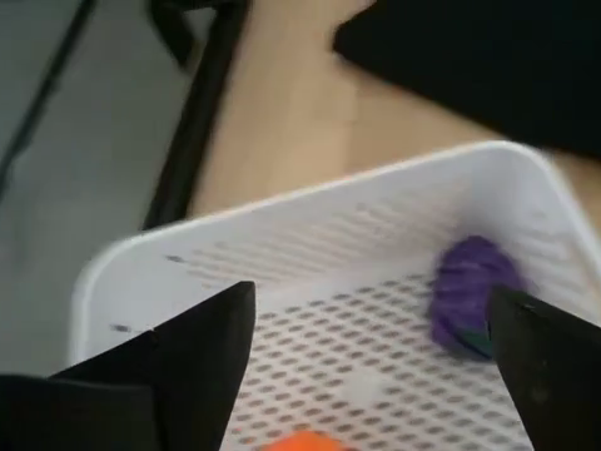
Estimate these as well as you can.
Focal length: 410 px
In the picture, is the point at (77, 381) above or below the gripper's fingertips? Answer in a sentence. In the picture, the point at (77, 381) is below the gripper's fingertips.
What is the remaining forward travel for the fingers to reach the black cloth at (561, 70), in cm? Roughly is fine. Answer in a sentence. Counting only the direction the gripper points, the black cloth at (561, 70) is ahead of the jaw tips by 18 centimeters.
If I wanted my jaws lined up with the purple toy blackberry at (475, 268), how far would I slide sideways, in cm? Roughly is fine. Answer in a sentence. The off-center distance of the purple toy blackberry at (475, 268) from the gripper centerline is 5 centimeters right.
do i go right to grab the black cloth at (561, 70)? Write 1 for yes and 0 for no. 1
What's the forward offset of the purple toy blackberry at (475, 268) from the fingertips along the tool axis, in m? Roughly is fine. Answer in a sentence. The forward offset of the purple toy blackberry at (475, 268) from the gripper's fingertips along the gripper's axis is 0.07 meters.
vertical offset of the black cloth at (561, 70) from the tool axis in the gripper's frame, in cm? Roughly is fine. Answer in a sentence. The gripper's vertical error to the black cloth at (561, 70), expressed in its own frame, is 6 centimeters up.
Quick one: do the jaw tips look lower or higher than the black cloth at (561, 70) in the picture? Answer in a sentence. The jaw tips are lower in the picture.
